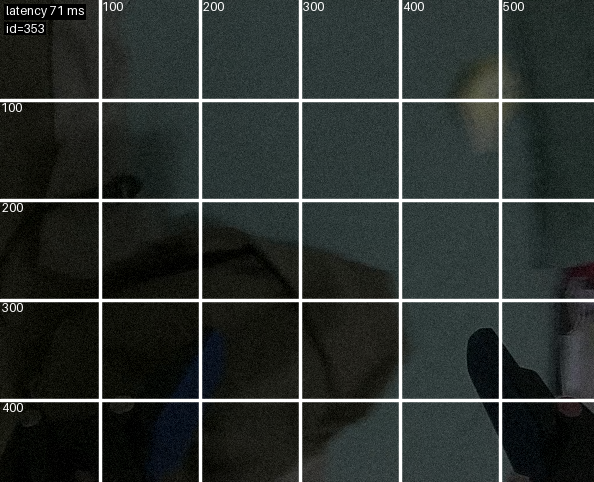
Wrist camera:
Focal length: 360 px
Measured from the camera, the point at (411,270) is 350 millimeters away.
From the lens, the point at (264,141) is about 253 millimeters away.
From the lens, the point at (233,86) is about 237 millimeters away.
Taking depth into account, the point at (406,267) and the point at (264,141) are 191 millimeters apart.
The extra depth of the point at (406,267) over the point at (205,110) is 119 millimeters.
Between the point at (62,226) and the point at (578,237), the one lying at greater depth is the point at (578,237).
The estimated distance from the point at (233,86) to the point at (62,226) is 149 millimeters.
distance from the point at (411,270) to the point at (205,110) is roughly 248 millimeters
